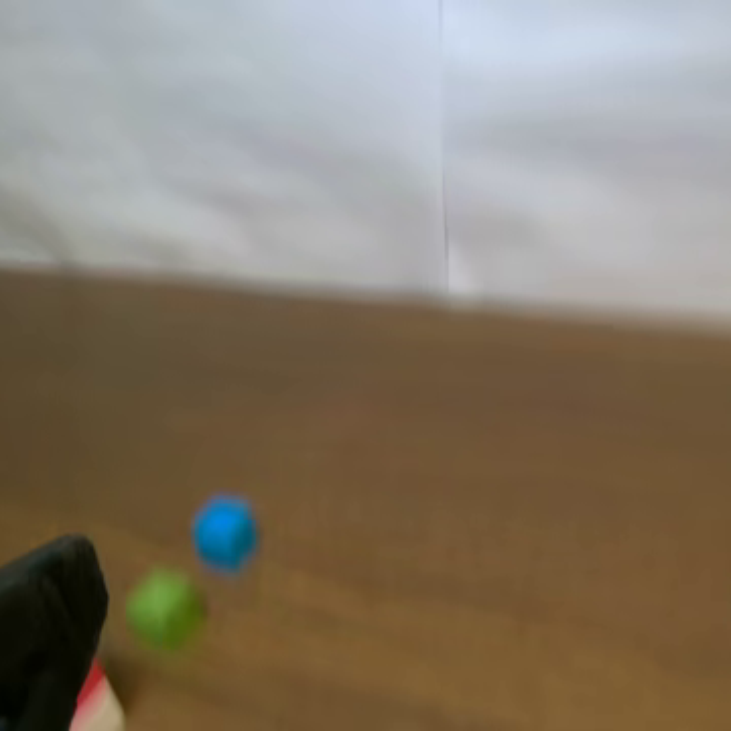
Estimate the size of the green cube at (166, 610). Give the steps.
Real size ≈ 3.8 cm
Edges: (140, 584), (190, 634)
Size in pixels = √((190 − 140)² + (634 − 584)²) = 71 px
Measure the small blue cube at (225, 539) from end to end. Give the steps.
Real size ≈ 4.5 cm
Edges: (225, 496), (225, 571)
Size in pixels = 571 − 496 = 75 px
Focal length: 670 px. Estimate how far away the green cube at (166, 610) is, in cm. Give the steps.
Distance = focal length × real size / size in pixels = 670 × 3.8 / 71 = 35.9 cm
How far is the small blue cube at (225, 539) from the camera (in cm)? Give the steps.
Distance = focal length × real size / size in pixels = 670 × 4.5 / 75 = 40.2 cm
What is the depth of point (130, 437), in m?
0.527
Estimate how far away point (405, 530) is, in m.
0.416
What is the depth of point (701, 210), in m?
0.571
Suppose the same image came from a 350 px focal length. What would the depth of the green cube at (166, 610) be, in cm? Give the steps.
Distance = focal length × real size / size in pixels = 350 × 3.8 / 71 = 18.7 cm
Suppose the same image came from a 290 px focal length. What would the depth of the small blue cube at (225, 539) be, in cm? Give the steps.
Distance = focal length × real size / size in pixels = 290 × 4.5 / 75 = 17.4 cm
